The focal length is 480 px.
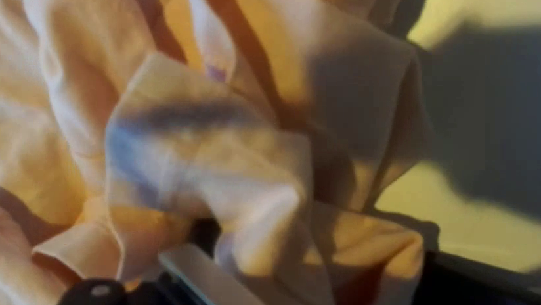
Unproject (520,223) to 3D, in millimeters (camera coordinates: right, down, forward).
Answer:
(67, 19, 135)

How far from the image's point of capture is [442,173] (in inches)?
5.48

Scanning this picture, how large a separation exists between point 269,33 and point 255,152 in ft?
0.099

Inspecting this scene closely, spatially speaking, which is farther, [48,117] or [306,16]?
[48,117]

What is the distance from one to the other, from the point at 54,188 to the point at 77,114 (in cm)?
3.7

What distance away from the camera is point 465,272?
0.121 meters

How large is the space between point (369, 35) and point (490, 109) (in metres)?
0.039

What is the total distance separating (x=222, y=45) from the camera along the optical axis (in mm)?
120

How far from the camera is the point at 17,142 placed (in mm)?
158

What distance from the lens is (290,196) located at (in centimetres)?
11.1

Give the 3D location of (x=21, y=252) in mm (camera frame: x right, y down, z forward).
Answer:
(-78, 31, 143)

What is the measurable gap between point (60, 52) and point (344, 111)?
80mm

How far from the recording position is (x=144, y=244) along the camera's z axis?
0.127m

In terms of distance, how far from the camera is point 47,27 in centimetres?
13.2

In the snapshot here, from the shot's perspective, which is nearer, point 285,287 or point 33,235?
point 285,287

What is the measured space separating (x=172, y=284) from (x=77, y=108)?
0.059 meters

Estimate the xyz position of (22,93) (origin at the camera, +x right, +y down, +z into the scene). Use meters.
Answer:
(-0.087, -0.021, 0.162)

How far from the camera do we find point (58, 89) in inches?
5.25

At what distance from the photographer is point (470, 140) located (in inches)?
5.32
